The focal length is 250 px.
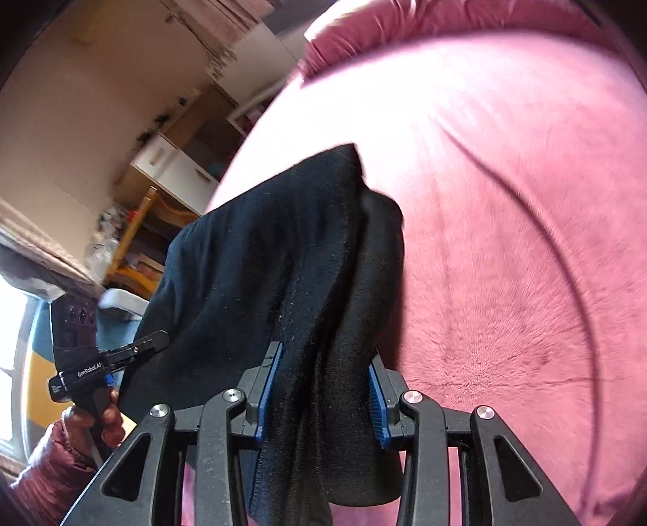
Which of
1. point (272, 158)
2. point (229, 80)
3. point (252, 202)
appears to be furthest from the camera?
point (229, 80)

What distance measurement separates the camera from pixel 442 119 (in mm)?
212

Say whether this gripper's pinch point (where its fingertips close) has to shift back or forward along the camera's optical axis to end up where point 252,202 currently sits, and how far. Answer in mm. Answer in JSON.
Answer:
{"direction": "forward", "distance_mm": 25}

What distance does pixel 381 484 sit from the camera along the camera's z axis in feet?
0.256

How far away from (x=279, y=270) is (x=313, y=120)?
0.366 m

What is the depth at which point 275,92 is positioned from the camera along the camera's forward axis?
109.7 cm

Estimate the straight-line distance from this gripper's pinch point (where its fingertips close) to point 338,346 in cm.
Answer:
2.6

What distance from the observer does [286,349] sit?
0.112 m

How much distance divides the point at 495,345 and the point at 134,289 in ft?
4.039

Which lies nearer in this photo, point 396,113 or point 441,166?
point 441,166

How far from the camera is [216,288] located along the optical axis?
17.2cm

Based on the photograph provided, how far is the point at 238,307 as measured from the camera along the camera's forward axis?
155 millimetres

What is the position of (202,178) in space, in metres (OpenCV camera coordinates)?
(-0.712, -0.612, 1.258)

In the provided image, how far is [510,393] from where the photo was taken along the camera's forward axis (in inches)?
3.75

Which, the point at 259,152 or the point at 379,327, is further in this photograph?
the point at 259,152

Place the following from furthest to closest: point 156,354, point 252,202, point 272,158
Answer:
1. point 272,158
2. point 156,354
3. point 252,202

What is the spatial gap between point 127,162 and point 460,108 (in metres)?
1.845

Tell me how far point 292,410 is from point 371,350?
1.67 inches

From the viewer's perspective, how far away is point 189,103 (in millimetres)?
1188

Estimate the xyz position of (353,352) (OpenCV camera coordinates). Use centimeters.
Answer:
(1.2, 2.9, 10.3)

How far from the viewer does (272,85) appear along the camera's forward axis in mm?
1094

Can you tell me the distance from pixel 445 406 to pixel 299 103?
0.637 meters

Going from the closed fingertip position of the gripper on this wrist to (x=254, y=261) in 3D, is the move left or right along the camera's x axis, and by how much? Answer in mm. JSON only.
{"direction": "left", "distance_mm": 44}

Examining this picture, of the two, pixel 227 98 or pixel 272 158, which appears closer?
pixel 272 158

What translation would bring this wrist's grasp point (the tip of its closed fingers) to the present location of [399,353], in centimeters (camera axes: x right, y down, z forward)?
(4.4, 0.6, 1.3)

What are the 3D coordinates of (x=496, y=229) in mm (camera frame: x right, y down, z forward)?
(116, -36, 137)

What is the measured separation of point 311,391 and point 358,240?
8.0 centimetres
